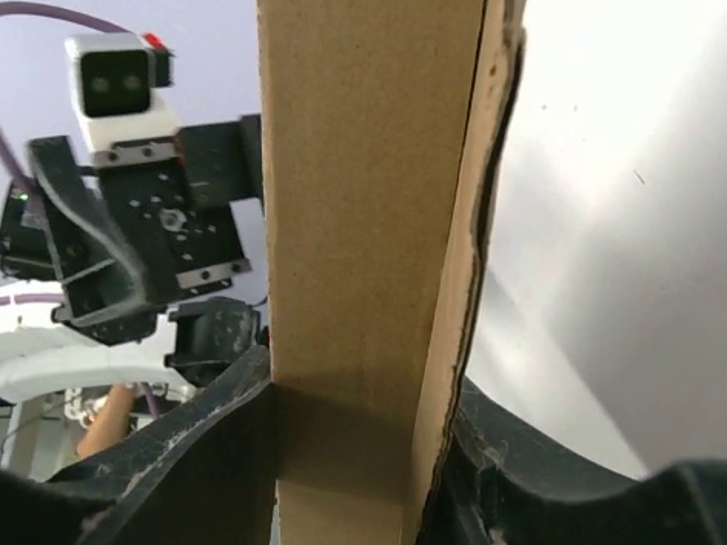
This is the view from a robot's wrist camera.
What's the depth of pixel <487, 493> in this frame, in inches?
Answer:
2.7 inches
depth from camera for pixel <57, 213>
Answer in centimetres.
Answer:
31.1 centimetres
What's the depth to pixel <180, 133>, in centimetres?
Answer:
35.7 centimetres
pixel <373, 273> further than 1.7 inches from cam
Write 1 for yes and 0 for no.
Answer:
1
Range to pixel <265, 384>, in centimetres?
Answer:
11.0 centimetres
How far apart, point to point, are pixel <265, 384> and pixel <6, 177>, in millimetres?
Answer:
798 millimetres
